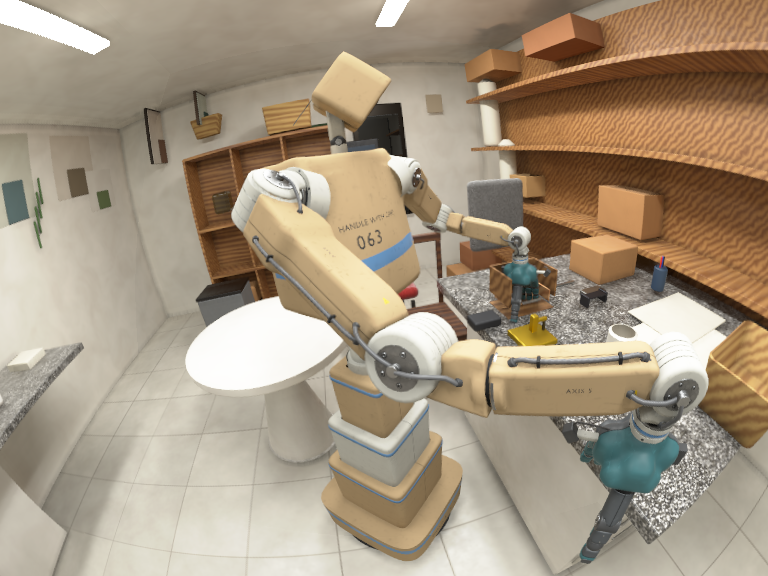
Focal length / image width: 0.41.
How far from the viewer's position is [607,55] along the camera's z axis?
125.5 centimetres

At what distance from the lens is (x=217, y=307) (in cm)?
255.2

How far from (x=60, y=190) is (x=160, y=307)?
212.6 cm

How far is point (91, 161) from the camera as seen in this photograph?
2.145 meters

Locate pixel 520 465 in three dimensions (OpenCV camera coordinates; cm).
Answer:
(56.5, 73.5, 108.4)

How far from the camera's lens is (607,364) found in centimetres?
25.9

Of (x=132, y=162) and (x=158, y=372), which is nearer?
(x=158, y=372)

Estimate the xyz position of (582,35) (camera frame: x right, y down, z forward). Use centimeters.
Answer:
(119.3, -151.7, 120.0)

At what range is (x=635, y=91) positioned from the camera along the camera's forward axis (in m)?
1.184

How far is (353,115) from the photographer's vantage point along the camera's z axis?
1.869 ft

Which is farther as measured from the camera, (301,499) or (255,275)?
(255,275)

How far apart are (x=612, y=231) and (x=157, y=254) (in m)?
4.621

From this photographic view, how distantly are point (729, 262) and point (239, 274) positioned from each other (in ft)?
13.797

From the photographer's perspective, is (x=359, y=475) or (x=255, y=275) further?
(x=255, y=275)

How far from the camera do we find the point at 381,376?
38.0cm

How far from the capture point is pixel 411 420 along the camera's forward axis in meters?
0.937

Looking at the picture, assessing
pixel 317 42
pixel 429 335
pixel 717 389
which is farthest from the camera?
pixel 317 42

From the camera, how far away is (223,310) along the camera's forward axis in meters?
2.573

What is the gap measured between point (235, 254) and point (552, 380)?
3568mm

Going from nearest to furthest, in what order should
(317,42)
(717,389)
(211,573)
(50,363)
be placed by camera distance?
(717,389) < (211,573) < (50,363) < (317,42)

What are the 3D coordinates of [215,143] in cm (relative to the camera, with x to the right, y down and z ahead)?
(-192.8, -165.3, 300.9)

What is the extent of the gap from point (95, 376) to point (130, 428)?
2.616 feet

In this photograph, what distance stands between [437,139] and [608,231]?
98.93 inches
